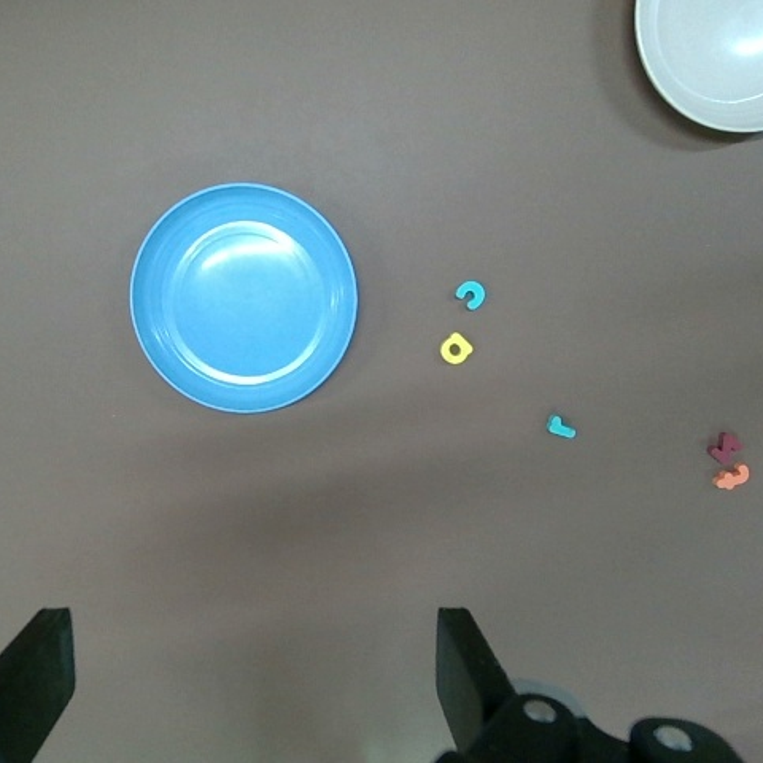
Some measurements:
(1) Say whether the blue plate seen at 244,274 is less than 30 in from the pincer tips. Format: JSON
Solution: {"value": true}
